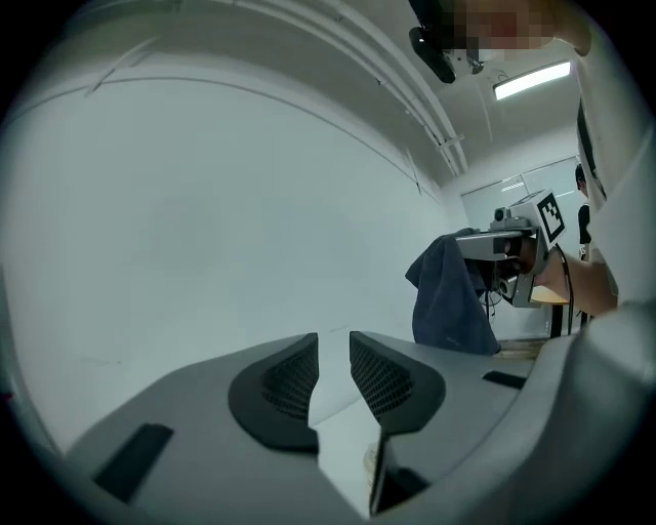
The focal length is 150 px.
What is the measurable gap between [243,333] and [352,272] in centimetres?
45.4

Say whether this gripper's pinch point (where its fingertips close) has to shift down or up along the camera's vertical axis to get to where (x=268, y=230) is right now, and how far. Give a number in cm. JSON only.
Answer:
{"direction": "up", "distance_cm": 14.9}

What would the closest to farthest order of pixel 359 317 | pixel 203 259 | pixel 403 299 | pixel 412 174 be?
pixel 203 259
pixel 359 317
pixel 403 299
pixel 412 174

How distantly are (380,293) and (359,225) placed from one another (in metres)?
0.349

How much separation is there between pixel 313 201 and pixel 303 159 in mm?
205

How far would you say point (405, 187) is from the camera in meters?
1.178

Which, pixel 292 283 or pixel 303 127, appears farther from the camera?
pixel 303 127

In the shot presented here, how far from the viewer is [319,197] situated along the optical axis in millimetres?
606

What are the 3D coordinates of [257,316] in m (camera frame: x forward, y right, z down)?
(0.400, -0.201, 0.157)

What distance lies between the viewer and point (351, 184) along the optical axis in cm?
74.2

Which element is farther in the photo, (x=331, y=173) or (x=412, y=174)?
(x=412, y=174)

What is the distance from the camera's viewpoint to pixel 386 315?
72.2 centimetres

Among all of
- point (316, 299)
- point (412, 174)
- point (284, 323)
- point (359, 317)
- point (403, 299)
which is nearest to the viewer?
point (284, 323)

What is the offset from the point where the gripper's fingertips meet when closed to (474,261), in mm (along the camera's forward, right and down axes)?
(45, 177, -52)

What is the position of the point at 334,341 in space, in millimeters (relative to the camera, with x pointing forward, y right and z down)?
(527, 20, 297)

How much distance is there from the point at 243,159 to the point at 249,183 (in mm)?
99

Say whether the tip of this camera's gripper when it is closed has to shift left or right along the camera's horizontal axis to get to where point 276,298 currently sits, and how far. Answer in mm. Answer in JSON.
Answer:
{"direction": "left", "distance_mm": 166}

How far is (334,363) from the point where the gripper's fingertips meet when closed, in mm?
510

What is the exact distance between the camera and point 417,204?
4.148ft

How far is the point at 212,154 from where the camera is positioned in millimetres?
373

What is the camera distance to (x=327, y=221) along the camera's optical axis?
0.610m

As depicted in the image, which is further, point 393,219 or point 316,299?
point 393,219

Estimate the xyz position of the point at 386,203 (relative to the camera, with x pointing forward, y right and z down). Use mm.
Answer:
(918, 367, -364)

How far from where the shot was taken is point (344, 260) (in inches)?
24.68

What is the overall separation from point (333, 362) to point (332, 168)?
0.834 meters

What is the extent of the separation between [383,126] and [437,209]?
1.196 metres

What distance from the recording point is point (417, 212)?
1.224 m
